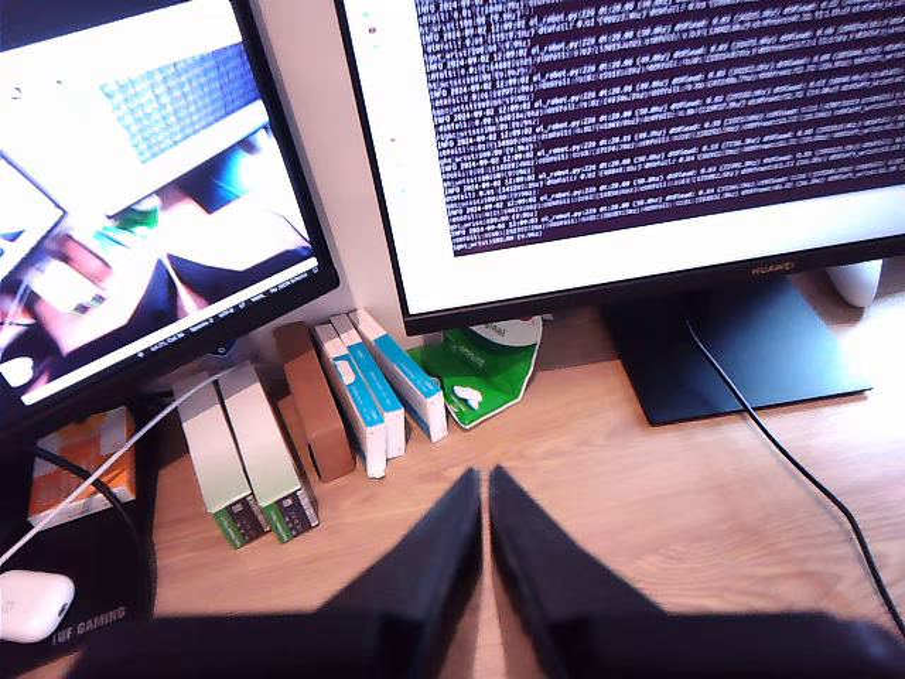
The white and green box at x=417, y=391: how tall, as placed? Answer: 5.0 cm
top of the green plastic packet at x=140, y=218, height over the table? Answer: 24.2 cm
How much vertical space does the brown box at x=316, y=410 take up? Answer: 5.4 cm
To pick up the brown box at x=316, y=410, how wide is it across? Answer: 2.9 cm
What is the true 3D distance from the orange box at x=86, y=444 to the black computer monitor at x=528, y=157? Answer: 42.8 cm
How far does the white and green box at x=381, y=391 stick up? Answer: 5.1 cm
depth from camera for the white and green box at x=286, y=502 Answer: 46.6 cm
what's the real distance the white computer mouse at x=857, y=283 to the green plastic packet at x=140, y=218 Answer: 60.0 cm
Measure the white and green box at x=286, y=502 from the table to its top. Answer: 5.2 cm
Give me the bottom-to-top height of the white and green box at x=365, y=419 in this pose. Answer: 5.2 cm
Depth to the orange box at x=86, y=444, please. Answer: 53.7 cm
